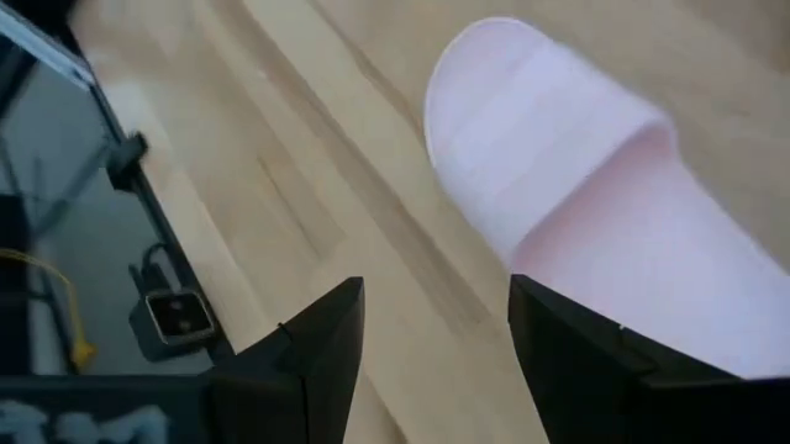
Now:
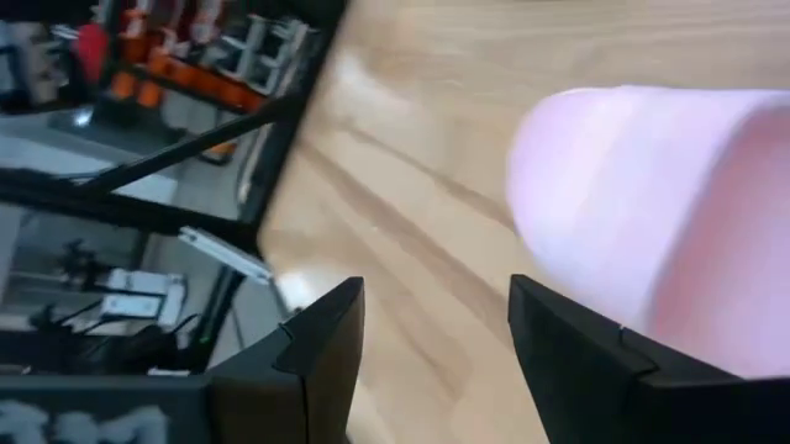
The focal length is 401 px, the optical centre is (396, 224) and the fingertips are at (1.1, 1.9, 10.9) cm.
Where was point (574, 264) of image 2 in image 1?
[480, 192]
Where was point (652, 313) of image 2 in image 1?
[533, 246]
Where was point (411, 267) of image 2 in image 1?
[297, 128]
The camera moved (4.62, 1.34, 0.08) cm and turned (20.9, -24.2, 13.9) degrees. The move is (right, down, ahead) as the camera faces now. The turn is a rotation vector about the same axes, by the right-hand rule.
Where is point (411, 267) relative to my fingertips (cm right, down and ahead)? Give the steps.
Same point in image 1: (297, 128)
Lens distortion: small
Corrected for the turn = (297, 128) rotated by (-20.9, 24.2, -13.9) degrees = (468, 283)
Shift in x = 468 − 411 = 57 px
Pixels from centre = 468 − 396 = 72 px
Depth = (focal length × move right − pixels from centre × move ahead) / shift = (401 × 4.62 − 72 × 0.08) / 57 = (1852.62 − 5.76) / 57 = 1846.86 / 57 = 32.4 cm
Right of the camera = (x − centre x) × depth / focal length = (411 − 396) × 32.4 / 401 = 1.2 cm
Down from the camera = (y − centre y) × depth / focal length = (267 − 224) × 32.4 / 401 = 3.5 cm
From the fingertips = (right, down, depth) − fingertips = (1.2, 3.5, 32.4) − (1.1, 1.9, 10.9) = (0.1, 1.6, 21.5) cm
Would closing now pinch that exact spot? no
